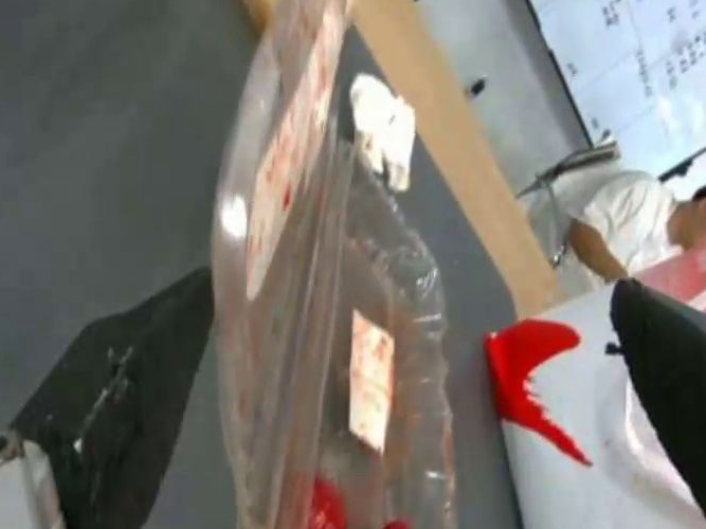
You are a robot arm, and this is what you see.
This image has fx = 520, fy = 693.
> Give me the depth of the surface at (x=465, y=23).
Somewhere near 3.428m.
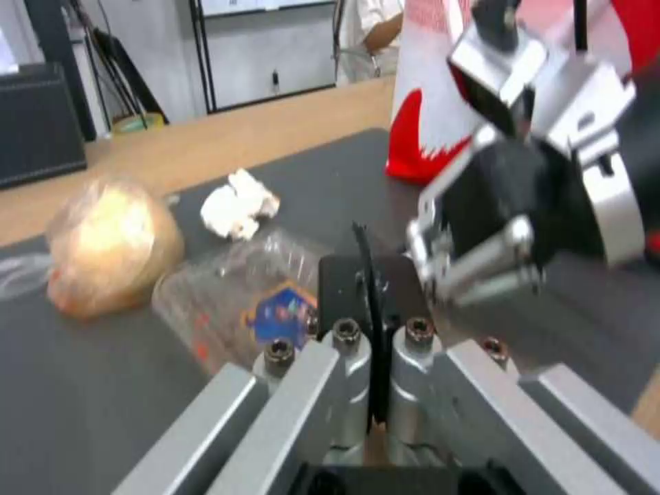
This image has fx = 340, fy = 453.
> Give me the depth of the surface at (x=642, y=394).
Somewhere near 0.185m.
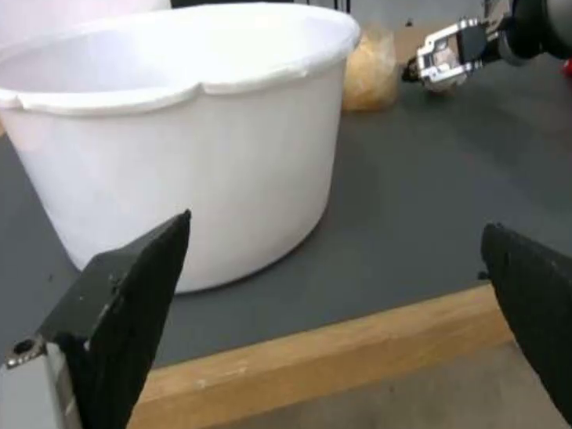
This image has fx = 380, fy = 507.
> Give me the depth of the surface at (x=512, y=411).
Somewhere near 1.045m.
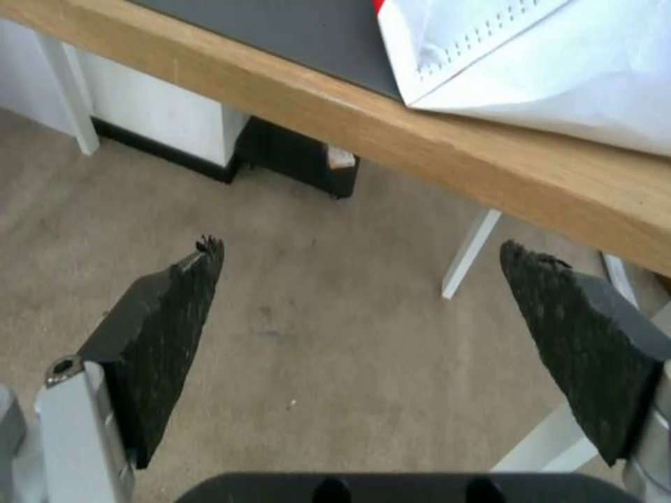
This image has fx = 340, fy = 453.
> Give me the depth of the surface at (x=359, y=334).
Somewhere near 1.039m.
